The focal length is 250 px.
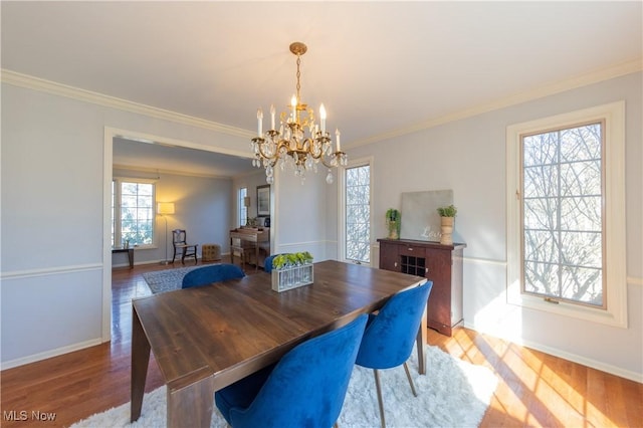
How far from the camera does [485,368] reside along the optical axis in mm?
2131

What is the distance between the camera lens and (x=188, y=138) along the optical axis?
309 cm

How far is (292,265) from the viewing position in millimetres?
1811

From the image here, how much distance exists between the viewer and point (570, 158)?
7.59ft

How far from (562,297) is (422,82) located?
7.79 feet

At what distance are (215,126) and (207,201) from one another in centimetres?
464

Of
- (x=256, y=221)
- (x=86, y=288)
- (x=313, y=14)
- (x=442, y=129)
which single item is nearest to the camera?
(x=313, y=14)

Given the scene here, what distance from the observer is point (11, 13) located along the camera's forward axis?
1.50 meters

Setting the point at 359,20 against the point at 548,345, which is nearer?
the point at 359,20

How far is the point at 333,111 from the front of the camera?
2900 mm

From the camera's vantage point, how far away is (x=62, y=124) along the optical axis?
2.39 m

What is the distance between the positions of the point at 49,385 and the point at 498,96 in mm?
4701

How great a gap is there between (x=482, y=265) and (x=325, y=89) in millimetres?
2515

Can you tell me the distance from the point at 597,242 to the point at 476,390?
5.45 feet

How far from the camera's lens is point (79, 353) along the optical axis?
2.38 metres

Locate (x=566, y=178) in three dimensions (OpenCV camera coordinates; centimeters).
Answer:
(226, -33, 232)

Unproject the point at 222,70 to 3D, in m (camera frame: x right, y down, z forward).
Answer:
(-0.82, -1.19, 2.09)

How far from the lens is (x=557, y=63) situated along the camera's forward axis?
6.59ft

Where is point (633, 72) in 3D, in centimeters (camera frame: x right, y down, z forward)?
(248, -112, 200)

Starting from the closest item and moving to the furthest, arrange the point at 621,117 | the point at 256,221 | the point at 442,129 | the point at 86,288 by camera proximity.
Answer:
the point at 621,117 → the point at 86,288 → the point at 442,129 → the point at 256,221

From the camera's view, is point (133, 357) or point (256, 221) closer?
point (133, 357)

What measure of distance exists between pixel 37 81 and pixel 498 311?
194 inches

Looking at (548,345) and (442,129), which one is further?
(442,129)
